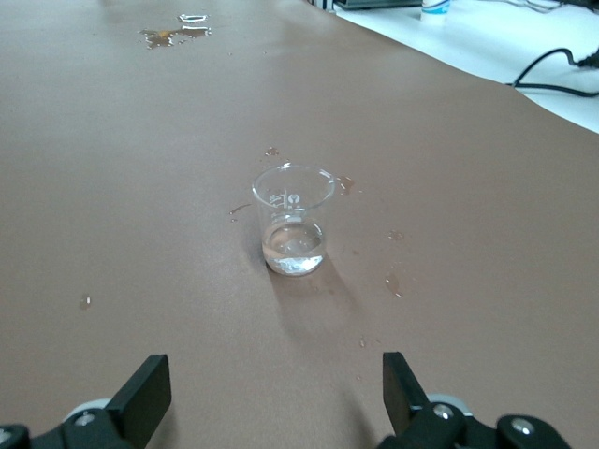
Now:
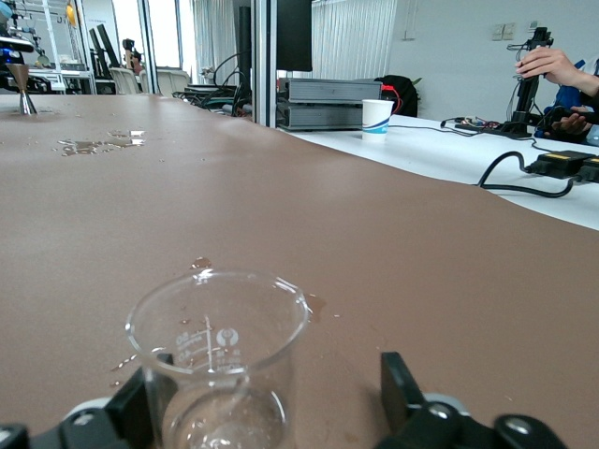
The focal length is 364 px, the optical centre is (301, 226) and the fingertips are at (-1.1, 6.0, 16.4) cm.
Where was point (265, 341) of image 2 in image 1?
[312, 201]
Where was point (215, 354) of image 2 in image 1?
[287, 207]
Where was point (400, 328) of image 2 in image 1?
[399, 202]
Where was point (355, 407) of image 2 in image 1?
[360, 240]
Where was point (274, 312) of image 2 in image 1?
[318, 187]
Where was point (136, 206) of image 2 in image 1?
[219, 103]
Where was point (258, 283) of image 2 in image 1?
[311, 172]
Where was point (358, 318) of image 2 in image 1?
[374, 194]
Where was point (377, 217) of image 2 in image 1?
[408, 116]
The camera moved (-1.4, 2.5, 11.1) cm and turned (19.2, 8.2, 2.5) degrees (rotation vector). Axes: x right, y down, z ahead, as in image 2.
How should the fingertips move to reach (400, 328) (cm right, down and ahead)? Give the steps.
Match in image 1: (399, 202)
Lens distortion: small
Corrected for the turn = (399, 202) rotated by (-19.2, -8.2, -2.5) degrees = (348, 322)
Parallax in x = 348 − 400 = -52 px
Pixels from centre = 348 − 301 = 47 px
Depth = (focal length × move right − pixels from centre × move ahead) ÷ parallax = (364 × (-1.4) − 47 × 11.1) ÷ (-52) = (-509.6 − 521.7) ÷ (-52) = -1031.3 ÷ (-52) = 19.8 cm
Right of the camera = (x − centre x) × depth ÷ focal length = (400 − 301) × 19.8 ÷ 364 = 5.4 cm
Down from the camera = (y − centre y) × depth ÷ focal length = (328 − 226) × 19.8 ÷ 364 = 5.5 cm
From the fingertips = (right, down, depth) − fingertips = (5.4, 5.5, 19.8) − (-1.1, 6.0, 16.4) = (6.5, -0.5, 3.4) cm
Would closing now pinch that exact spot? no
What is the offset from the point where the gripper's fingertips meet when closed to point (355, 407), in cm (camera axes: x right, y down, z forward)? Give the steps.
Match in image 1: (360, 240)
Lens distortion: small
Corrected for the turn = (360, 240) rotated by (-19.2, -8.2, -2.5) degrees = (313, 366)
Parallax in x = 313 − 355 = -42 px
Pixels from centre = 313 − 301 = 12 px
Depth = (focal length × move right − pixels from centre × move ahead) ÷ parallax = (364 × (-1.4) − 12 × 11.1) ÷ (-42) = (-509.6 − 133.2) ÷ (-42) = -642.8 ÷ (-42) = 15.3 cm
Right of the camera = (x − centre x) × depth ÷ focal length = (355 − 301) × 15.3 ÷ 364 = 2.3 cm
Down from the camera = (y − centre y) × depth ÷ focal length = (407 − 226) × 15.3 ÷ 364 = 7.6 cm
From the fingertips = (right, down, depth) − fingertips = (2.3, 7.6, 15.3) − (-1.1, 6.0, 16.4) = (3.4, 1.6, -1.1) cm
Would closing now pinch that exact spot? maybe
